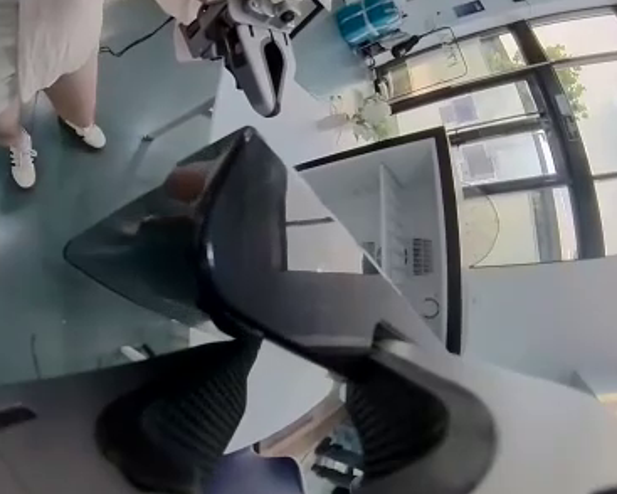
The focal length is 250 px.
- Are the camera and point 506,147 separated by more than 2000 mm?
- Yes.
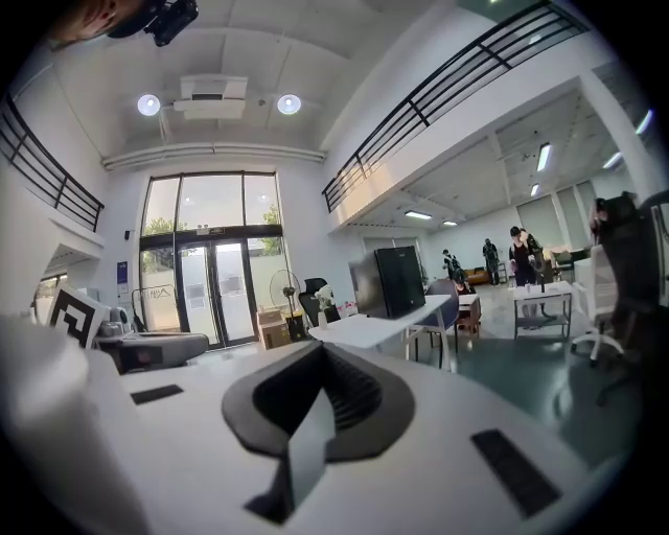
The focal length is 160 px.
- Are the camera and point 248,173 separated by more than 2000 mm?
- Yes.
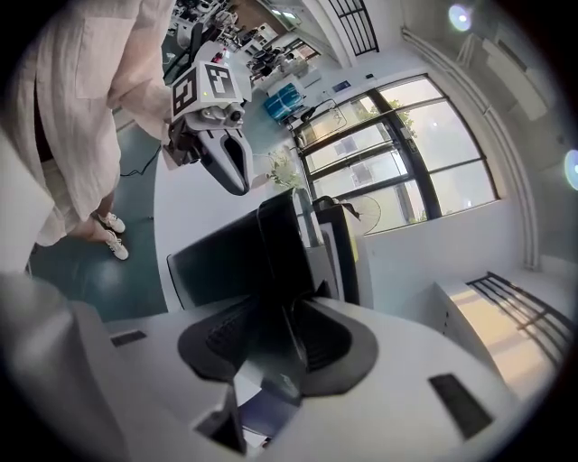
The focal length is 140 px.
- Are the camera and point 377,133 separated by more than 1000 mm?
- Yes.
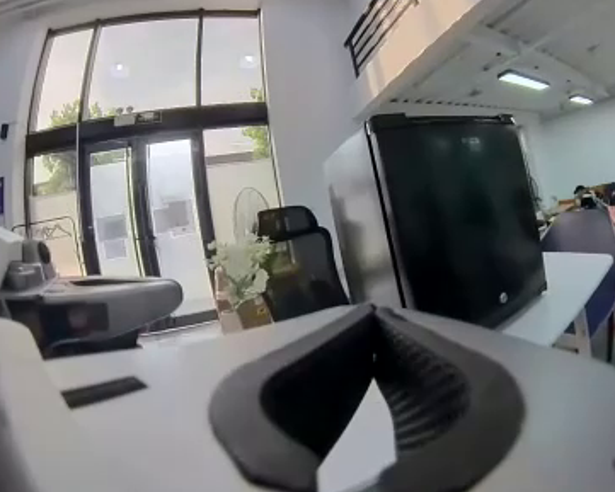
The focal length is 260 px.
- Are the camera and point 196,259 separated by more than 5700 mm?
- No.
